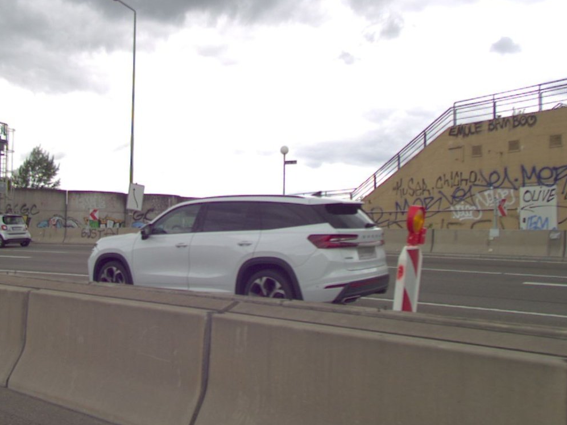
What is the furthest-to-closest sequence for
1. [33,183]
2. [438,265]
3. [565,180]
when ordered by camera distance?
[33,183] > [565,180] > [438,265]

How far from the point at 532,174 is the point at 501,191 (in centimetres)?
117

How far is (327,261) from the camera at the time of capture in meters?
6.51

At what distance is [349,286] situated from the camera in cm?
635

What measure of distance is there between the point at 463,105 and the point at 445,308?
17.4 m

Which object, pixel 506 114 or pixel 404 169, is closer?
pixel 506 114

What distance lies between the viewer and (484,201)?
69.9 feet

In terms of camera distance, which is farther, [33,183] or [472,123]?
[33,183]

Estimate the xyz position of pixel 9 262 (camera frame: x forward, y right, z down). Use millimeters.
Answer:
(17305, -8896, 1598)

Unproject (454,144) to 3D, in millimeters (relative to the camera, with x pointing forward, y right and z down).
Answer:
(22192, 6131, -2445)

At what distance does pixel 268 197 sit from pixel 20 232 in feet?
65.2

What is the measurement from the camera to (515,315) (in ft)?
27.1

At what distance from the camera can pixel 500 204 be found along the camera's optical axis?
18005 mm

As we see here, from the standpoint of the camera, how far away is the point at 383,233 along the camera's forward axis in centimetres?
637

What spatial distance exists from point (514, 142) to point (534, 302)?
1227cm

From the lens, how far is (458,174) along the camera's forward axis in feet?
72.3

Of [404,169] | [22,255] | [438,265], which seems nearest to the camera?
[438,265]

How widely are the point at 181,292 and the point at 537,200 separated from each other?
1529 cm

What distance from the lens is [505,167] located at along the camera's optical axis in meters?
20.7

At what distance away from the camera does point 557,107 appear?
19633 mm

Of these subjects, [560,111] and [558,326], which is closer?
[558,326]

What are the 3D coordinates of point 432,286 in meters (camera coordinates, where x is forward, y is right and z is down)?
(6.09, 1.47, 0.72)

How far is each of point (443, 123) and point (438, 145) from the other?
88 cm
